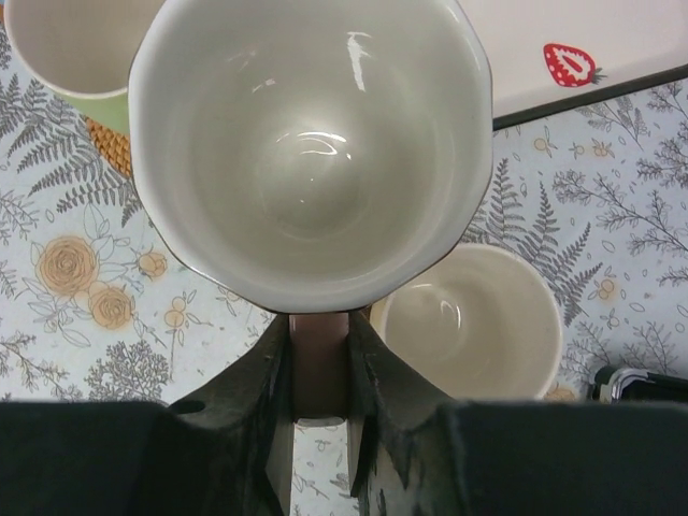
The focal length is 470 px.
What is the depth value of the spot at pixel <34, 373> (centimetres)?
Looks like 29.5 centimetres.

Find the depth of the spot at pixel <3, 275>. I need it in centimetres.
Its depth is about 29.8 centimetres.

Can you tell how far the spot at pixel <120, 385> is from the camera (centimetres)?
It's roughly 29.7 centimetres from the lens.

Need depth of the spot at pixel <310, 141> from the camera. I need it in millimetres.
It's 138 millimetres away.

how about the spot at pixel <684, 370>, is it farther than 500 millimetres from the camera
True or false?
false

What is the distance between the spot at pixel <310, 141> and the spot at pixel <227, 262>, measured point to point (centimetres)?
I'd say 5.1 centimetres.

